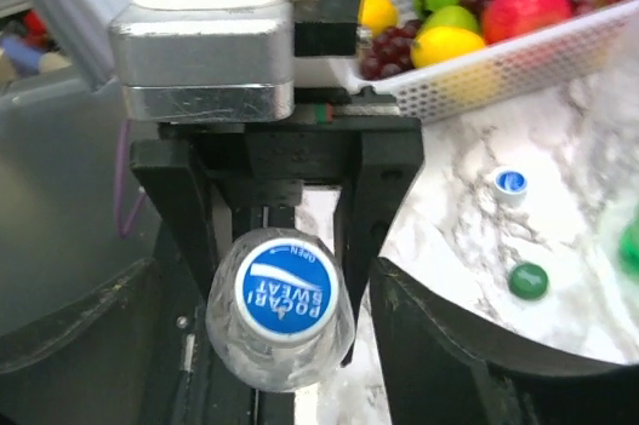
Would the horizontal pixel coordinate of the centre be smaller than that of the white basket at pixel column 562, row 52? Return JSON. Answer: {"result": "yes"}
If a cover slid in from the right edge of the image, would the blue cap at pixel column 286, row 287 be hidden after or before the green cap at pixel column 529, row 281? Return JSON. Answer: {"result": "after"}
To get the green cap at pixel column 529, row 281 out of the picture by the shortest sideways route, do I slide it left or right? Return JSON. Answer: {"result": "right"}
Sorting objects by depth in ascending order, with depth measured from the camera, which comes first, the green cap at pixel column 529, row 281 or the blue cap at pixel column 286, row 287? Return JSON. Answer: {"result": "the blue cap"}
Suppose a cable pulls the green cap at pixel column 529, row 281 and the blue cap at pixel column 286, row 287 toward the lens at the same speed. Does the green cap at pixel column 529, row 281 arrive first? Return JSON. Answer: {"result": "no"}
